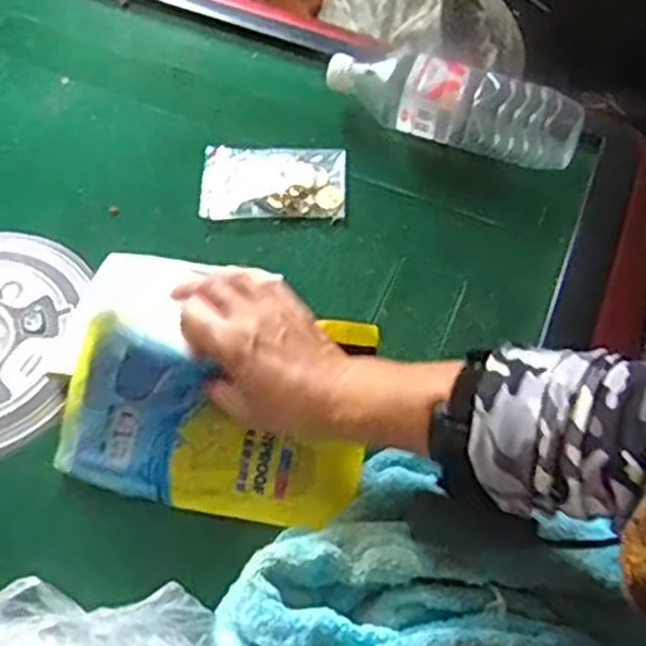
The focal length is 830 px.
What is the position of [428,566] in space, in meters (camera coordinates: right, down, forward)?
(0.062, 0.136, 0.491)

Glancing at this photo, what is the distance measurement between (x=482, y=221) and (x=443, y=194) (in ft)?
0.136

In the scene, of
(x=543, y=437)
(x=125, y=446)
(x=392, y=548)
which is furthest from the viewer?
(x=125, y=446)

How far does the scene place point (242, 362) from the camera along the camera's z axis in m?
0.497

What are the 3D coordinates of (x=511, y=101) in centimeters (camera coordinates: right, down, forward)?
(16.3, -19.1, 68.2)

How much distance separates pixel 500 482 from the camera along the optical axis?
43.1cm

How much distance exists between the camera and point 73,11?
0.812m

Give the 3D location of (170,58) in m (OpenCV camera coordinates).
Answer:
(-0.145, -0.257, 0.783)

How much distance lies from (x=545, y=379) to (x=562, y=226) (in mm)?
296

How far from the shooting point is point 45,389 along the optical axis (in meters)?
0.599

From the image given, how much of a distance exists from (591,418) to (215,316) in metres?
0.228

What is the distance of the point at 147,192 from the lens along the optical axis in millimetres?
696

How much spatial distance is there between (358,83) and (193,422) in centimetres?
33.9

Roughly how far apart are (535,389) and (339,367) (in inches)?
4.97

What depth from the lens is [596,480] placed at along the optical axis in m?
0.406

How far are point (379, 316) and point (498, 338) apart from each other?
9.2cm

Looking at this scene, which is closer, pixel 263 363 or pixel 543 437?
pixel 543 437

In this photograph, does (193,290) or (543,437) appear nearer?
(543,437)

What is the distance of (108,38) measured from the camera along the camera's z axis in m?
0.797

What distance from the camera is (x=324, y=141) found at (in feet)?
2.394

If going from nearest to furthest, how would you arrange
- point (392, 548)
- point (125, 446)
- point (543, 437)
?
1. point (543, 437)
2. point (392, 548)
3. point (125, 446)

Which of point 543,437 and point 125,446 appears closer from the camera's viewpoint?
point 543,437

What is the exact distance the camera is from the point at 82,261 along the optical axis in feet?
2.148
